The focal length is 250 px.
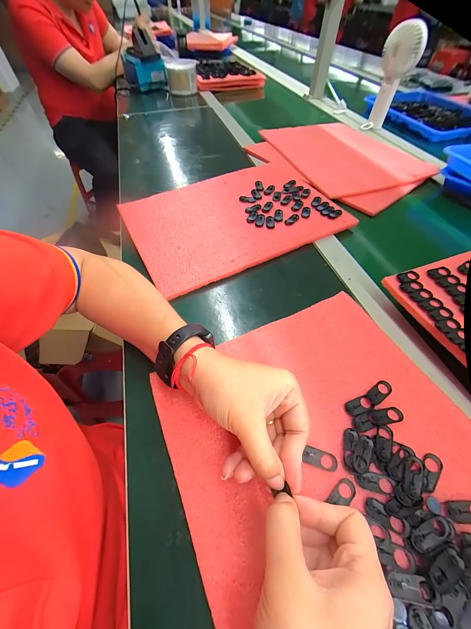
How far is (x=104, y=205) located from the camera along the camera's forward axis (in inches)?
51.69

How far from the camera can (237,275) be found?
0.367 m

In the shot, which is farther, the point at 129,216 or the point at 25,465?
the point at 129,216

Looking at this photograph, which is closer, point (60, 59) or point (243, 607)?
point (243, 607)

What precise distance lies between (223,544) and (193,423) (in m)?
0.090

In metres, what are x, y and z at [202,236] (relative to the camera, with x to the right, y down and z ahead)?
(-0.053, -0.125, 0.401)

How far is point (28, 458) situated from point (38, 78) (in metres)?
1.742

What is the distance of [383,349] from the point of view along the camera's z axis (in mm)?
281

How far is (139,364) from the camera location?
27.3 centimetres

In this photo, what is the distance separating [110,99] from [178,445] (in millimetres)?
1439

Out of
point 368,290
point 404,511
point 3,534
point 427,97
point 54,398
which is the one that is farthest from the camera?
point 427,97

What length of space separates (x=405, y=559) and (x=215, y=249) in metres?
0.374

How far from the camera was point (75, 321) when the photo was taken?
52.9 cm

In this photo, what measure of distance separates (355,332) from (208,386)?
0.195m

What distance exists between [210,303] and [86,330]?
1.173 ft

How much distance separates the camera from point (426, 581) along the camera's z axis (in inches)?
6.72

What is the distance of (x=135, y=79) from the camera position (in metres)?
0.968

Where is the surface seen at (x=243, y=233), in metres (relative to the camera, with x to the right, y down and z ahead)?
(0.013, -0.130, 0.403)

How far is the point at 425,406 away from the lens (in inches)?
9.49

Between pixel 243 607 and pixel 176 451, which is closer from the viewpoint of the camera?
pixel 243 607

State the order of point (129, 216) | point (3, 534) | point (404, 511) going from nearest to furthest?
point (3, 534)
point (404, 511)
point (129, 216)

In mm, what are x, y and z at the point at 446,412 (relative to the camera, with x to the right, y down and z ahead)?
(201, 93, 237)

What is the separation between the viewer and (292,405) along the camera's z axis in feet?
0.647
